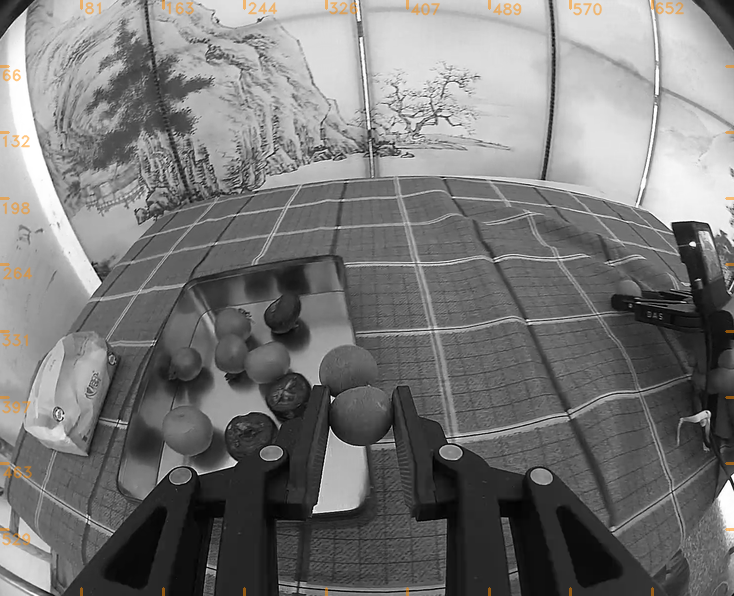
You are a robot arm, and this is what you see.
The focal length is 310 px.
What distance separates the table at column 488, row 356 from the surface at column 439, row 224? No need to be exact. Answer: I'd say 25cm.
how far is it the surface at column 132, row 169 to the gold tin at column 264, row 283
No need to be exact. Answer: My estimate is 69cm.
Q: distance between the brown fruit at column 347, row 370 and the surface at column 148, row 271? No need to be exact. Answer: About 48cm apart.
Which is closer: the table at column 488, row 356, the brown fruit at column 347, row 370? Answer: The brown fruit, I think.
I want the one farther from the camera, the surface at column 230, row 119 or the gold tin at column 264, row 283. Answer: Probably the surface at column 230, row 119.
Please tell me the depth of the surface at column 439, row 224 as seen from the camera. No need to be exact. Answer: Roughly 44cm from the viewpoint.
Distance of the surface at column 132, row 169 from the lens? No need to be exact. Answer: 60cm or so.
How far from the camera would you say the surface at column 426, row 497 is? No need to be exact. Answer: Approximately 6cm.
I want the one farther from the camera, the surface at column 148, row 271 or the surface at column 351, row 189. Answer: That's the surface at column 351, row 189.
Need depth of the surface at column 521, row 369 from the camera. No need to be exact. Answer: Depth: 24cm.
